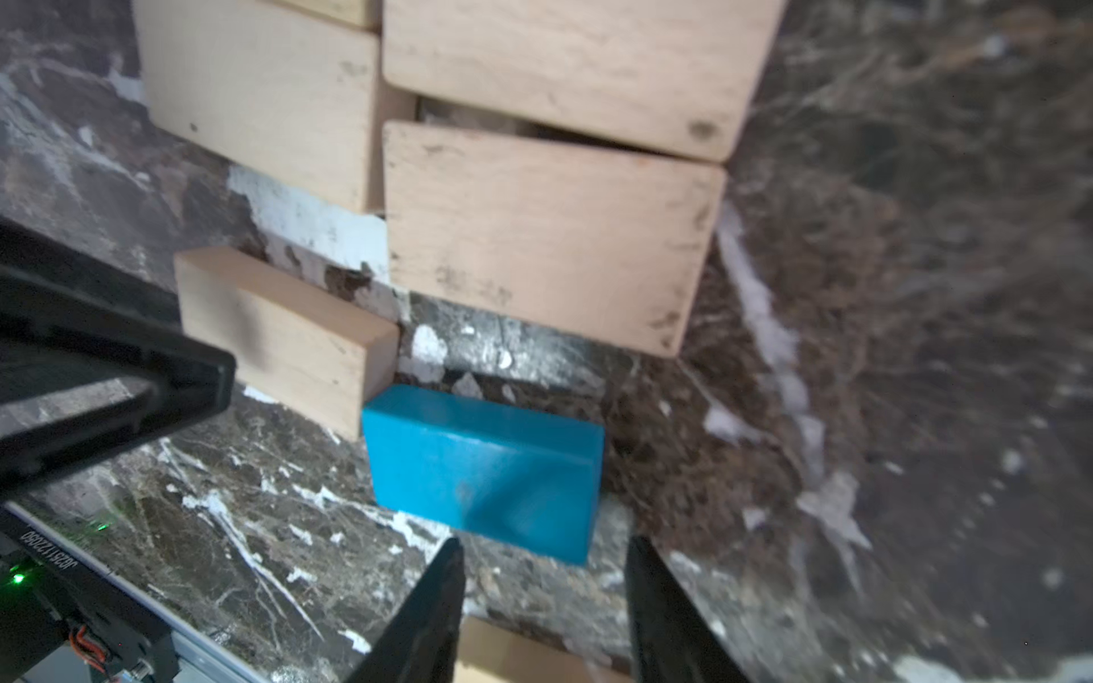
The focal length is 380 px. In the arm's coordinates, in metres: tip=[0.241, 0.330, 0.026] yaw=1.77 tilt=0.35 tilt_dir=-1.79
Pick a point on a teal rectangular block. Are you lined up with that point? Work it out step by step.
Teal rectangular block: at (481, 473)
Going straight down, the gripper lands at: (544, 561)
Offset right in the picture: about -0.015 m
Offset up in the picture: about 0.021 m
Picture right, in the arm's axes = (cos(yaw), sin(yaw)) = (cos(1.77), sin(1.77)) = (-0.198, 0.980)
Picture up, in the arm's axes = (-sin(yaw), cos(yaw)) = (-0.980, -0.198)
Move = offset right * picture right + offset up * picture up = -0.015 * (-0.198, 0.980) + 0.021 * (-0.980, -0.198) = (-0.018, -0.019) m
Goal = tip + move = (0.241, 0.330) + (-0.018, -0.019) = (0.223, 0.311) m
Distance to move = sqrt((-0.018)^2 + (-0.019)^2) = 0.026 m
Lined up (within 0.02 m)? 0.026 >= 0.02, so no
